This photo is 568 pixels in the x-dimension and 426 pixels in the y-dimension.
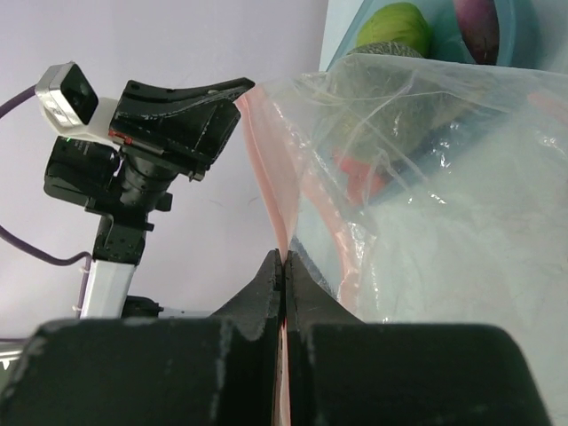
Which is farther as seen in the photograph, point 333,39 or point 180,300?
point 180,300

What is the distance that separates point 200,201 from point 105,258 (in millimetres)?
466

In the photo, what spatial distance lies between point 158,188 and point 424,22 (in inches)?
14.20

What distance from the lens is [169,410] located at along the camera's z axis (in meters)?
0.031

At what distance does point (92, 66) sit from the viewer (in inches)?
27.91

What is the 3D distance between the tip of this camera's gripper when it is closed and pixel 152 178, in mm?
264

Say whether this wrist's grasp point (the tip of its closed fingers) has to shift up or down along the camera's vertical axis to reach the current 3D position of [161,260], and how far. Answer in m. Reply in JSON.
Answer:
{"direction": "down", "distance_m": 0.108}

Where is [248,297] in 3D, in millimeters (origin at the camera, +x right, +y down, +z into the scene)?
(-10, 23, 93)

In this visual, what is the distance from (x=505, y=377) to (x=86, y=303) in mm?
540

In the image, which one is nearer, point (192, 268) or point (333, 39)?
point (333, 39)

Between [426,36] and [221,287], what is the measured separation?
81.1 cm

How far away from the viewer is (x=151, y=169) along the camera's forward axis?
35.7 centimetres

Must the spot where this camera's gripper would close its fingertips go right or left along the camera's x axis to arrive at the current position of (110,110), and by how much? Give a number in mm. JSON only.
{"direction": "left", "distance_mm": 166}

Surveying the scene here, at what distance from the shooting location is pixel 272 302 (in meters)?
0.090

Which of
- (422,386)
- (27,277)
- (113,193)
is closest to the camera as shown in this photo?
(422,386)

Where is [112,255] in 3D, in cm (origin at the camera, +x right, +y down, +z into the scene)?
(-21.3, 5.1, 42.4)

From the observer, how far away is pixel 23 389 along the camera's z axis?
0.104ft

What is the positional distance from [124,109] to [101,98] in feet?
0.151

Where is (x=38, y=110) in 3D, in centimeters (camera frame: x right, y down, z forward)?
(-50.2, -20.7, 70.2)

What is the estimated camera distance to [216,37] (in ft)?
2.462

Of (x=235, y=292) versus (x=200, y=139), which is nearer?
(x=200, y=139)

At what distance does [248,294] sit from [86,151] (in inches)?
13.08

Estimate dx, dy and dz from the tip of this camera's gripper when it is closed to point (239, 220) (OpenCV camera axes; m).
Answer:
(-0.127, 0.003, 0.786)

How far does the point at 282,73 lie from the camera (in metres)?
0.817

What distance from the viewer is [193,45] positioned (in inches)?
29.29

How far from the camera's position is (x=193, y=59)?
0.755 metres

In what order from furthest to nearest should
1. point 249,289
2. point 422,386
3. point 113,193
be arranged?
point 113,193, point 249,289, point 422,386
